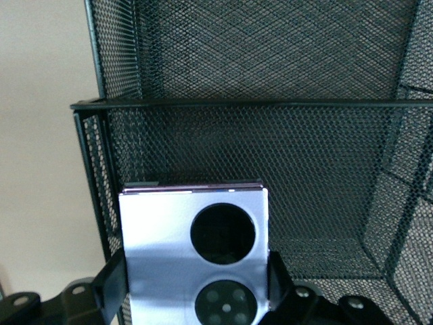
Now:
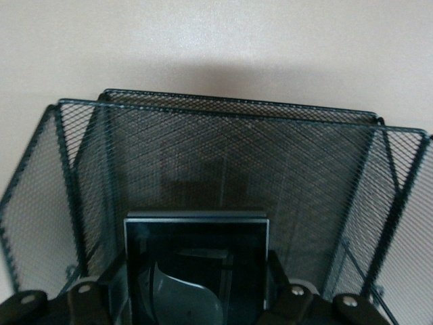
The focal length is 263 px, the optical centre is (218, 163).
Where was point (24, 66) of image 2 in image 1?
out of view
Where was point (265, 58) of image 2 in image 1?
out of view
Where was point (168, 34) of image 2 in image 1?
out of view
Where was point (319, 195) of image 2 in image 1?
[375, 29]
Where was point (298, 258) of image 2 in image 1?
[353, 113]
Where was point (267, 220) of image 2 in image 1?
moved
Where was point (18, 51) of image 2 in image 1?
out of view
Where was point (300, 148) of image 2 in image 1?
out of view
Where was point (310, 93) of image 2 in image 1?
out of view
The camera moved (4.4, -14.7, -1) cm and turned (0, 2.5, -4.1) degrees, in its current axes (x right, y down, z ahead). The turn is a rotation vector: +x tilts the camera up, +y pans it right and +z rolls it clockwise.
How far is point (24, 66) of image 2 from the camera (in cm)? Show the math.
Same point in image 1: out of view, so can't triangulate
Depth by eye ≈ 21.8 cm
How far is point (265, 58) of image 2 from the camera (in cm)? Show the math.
Same point in image 1: out of view, so can't triangulate
Depth by eye ≈ 21.6 cm
